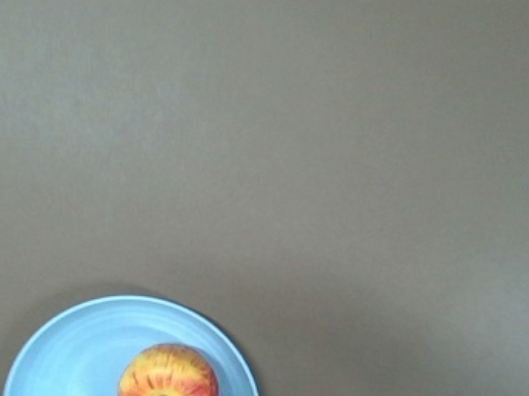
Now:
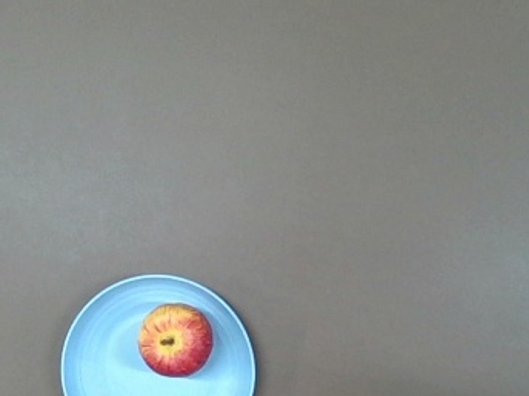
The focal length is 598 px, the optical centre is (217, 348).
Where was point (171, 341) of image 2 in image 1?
out of view
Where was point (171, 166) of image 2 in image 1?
[225, 157]
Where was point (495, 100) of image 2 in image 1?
out of view
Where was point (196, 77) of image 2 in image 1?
[294, 44]
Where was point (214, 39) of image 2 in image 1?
out of view
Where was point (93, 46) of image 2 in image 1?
out of view
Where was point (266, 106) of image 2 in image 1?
[375, 116]
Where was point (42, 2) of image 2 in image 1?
out of view
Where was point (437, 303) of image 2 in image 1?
out of view
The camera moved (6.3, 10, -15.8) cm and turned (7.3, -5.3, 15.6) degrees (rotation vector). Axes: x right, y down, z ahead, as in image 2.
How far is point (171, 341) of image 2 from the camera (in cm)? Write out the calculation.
Same point in image 1: out of view, so can't triangulate
Depth by eye ≈ 56.6 cm
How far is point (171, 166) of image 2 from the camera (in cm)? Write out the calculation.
Same point in image 1: (225, 157)
Lens distortion: small
Corrected for the turn = (225, 157) rotated by (-7.3, 5.3, -15.6) degrees = (239, 234)
Shift in x = 239 − 171 = 68 px
Pixels from centre = 239 − 217 = 22 px
Depth = (focal length × move right − pixels from centre × move ahead) / shift = (598 × 6.3 − 22 × (-15.8)) / 68 = (3767.4 − (-347.6)) / 68 = 4115 / 68 = 60.5 cm
